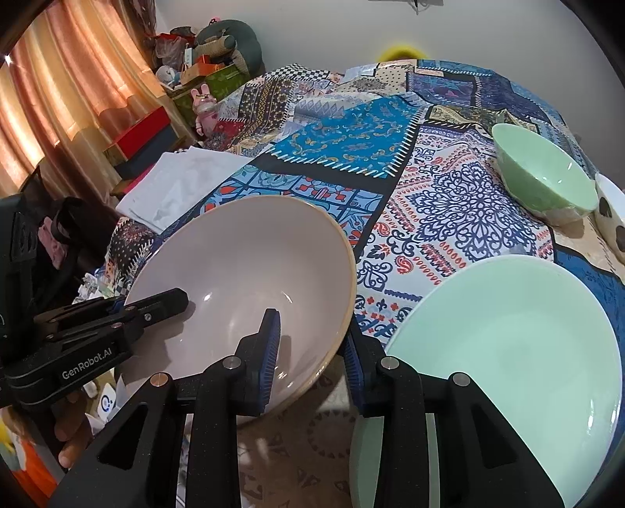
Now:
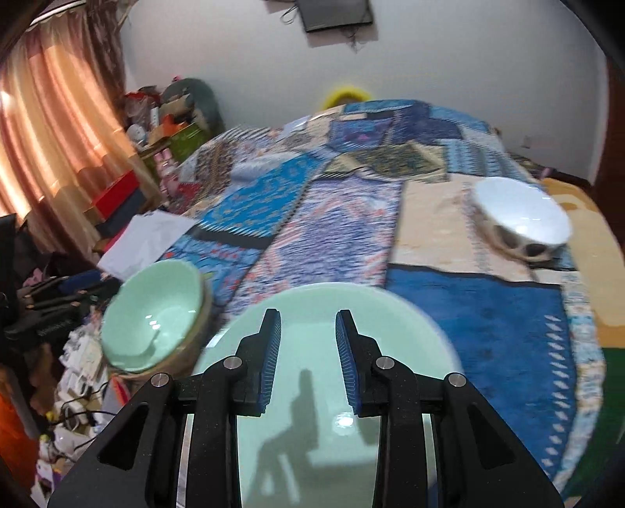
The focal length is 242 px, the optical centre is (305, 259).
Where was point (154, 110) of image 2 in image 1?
[188, 50]
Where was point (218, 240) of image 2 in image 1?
[306, 174]
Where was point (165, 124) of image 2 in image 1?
[200, 64]
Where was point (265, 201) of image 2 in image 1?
[362, 137]
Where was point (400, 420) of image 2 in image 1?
on the gripper
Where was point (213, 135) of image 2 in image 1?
[256, 76]
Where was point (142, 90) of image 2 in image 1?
[175, 30]
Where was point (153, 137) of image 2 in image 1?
[186, 77]
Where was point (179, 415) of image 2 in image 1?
on the gripper
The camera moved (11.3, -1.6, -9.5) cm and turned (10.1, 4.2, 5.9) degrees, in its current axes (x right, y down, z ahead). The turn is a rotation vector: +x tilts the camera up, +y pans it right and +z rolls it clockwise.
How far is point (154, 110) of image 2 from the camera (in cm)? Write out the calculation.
Match in image 1: (188, 50)
Lens distortion: too large to triangulate
Depth by eye ≈ 123.3 cm
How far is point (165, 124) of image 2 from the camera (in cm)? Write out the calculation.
Match in image 1: (200, 64)
Lens distortion: too large to triangulate
Depth by eye ≈ 119.0 cm
